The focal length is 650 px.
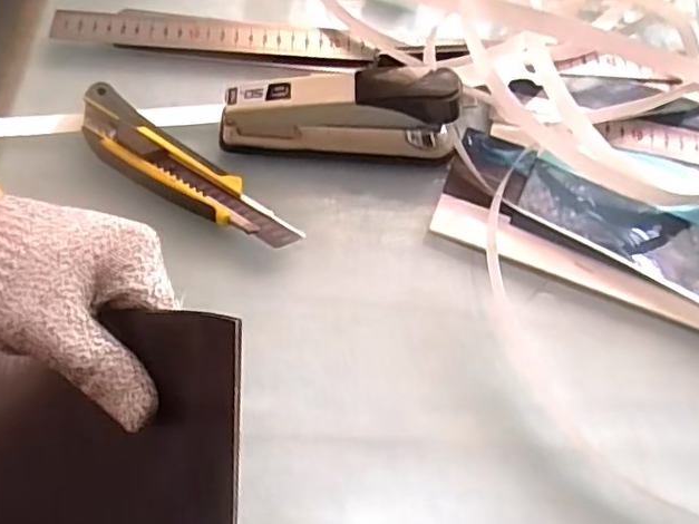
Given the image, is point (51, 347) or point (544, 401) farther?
point (544, 401)

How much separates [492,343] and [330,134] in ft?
0.546

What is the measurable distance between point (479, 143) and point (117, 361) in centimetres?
29.0

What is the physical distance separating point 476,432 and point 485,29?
28.4 cm

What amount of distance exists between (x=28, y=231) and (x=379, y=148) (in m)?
0.245

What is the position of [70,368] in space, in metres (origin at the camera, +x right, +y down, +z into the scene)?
(-0.106, 0.041, 0.244)

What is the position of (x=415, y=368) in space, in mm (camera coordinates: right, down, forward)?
(38, 62, 382)

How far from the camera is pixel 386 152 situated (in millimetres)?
433

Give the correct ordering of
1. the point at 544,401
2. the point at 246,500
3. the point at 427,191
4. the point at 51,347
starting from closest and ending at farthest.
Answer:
the point at 51,347
the point at 246,500
the point at 544,401
the point at 427,191

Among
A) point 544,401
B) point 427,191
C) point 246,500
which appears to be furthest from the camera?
point 427,191

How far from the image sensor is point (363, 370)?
0.378 m

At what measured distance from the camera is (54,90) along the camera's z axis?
43.1 cm

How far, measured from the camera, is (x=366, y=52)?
0.472 m

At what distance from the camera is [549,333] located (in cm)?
40.3

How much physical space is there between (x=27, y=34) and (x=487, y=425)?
39.8 cm

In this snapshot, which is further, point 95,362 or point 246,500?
point 246,500

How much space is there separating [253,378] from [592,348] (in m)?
0.203

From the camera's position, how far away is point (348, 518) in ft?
1.139

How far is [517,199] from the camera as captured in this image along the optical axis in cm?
43.9

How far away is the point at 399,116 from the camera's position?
409 millimetres

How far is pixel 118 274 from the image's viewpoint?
248 mm

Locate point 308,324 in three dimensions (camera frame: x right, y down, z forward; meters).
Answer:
(-0.024, 0.037, 0.385)

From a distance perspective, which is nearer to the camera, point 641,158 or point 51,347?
point 51,347
